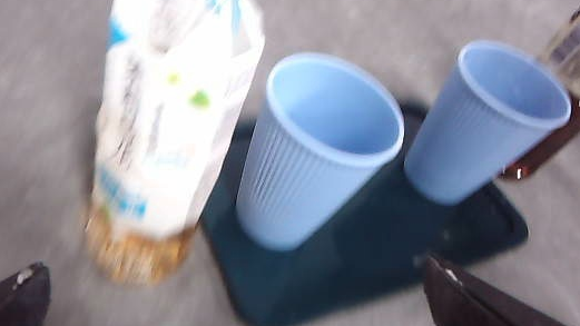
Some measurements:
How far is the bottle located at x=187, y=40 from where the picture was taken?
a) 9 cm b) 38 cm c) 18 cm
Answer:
c
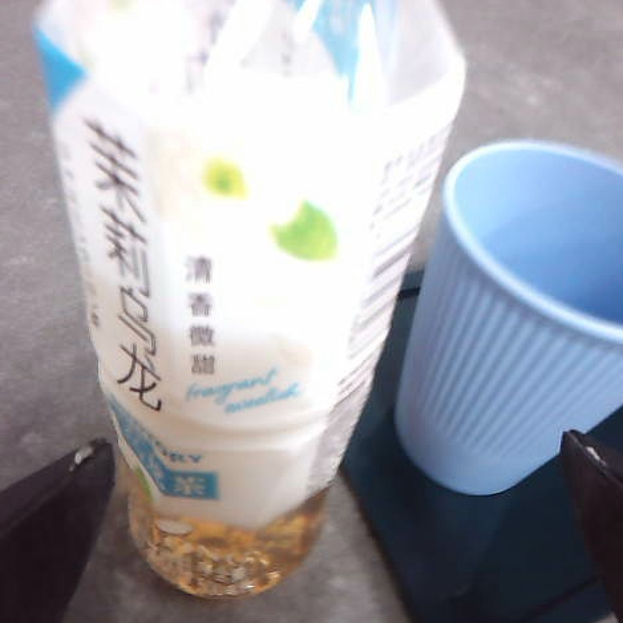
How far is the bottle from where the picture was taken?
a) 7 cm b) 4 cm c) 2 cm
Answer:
a
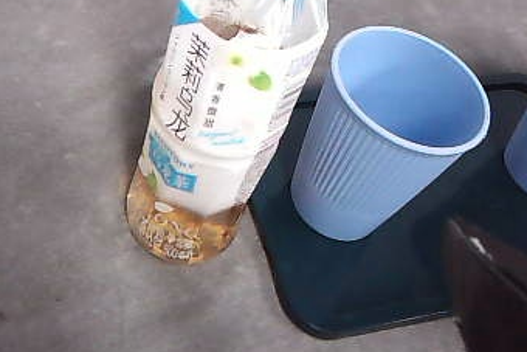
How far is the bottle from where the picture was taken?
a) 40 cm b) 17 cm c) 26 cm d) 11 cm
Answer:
c
